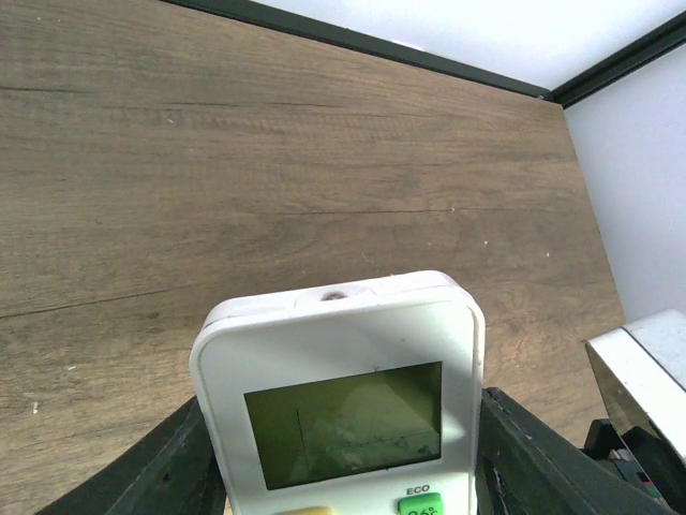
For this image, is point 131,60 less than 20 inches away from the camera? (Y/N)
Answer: Y
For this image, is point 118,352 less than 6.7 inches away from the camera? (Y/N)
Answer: N
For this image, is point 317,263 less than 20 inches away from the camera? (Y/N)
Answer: Y
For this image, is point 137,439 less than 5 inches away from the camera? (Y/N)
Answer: N
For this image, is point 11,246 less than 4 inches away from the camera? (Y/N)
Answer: N
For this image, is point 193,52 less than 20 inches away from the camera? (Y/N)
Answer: Y
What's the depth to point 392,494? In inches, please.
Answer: 3.6 inches
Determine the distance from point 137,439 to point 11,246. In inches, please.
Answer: 5.1 inches
